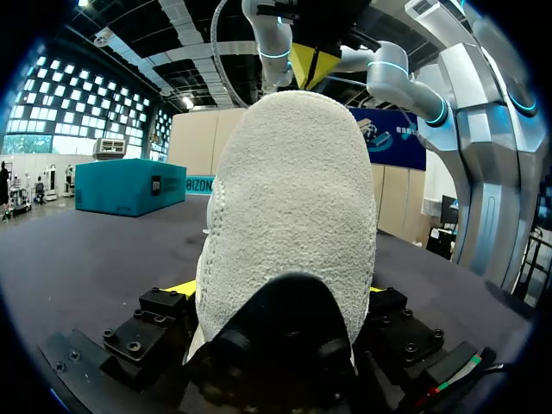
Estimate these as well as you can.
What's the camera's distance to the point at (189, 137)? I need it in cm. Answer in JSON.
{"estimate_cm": 229.9}
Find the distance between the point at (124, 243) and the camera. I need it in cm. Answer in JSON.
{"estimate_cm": 19.9}
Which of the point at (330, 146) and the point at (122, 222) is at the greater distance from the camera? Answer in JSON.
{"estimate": "point at (122, 222)"}
